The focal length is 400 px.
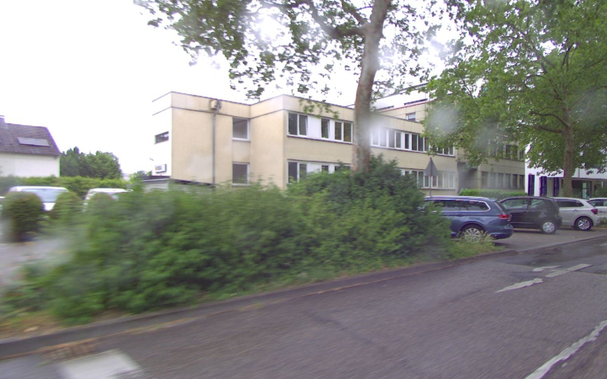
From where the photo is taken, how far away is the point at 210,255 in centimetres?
614

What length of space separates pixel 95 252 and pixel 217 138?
20.1 metres

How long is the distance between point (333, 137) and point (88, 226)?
2108 cm

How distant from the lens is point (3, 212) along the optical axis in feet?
39.4

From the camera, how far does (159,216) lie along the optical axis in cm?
544

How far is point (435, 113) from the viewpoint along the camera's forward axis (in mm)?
20091

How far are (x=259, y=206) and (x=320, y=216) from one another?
4.78 feet

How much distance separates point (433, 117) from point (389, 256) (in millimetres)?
13861

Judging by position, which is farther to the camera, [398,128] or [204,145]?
[398,128]

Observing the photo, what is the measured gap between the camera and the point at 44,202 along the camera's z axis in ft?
41.5

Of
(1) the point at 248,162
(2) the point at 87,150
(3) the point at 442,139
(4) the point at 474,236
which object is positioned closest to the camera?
(4) the point at 474,236

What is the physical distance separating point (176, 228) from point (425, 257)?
540 cm

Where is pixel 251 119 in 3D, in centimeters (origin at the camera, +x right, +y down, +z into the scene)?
(-334, -433, 2597)

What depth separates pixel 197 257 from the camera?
655 centimetres

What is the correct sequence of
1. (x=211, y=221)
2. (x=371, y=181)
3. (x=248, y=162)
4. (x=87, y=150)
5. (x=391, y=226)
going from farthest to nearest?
(x=87, y=150) > (x=248, y=162) > (x=371, y=181) > (x=391, y=226) > (x=211, y=221)

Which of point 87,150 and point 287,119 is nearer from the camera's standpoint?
point 287,119

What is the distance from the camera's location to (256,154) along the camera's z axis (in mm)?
25533

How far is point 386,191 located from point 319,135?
16.3 metres

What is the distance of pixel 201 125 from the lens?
2390 cm

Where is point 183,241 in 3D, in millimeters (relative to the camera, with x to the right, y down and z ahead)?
(-1614, 666, 5383)

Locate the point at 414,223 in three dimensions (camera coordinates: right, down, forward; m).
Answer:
(2.55, 0.76, 9.13)

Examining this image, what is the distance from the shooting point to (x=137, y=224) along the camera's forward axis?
5127mm

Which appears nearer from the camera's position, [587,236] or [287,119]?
[587,236]
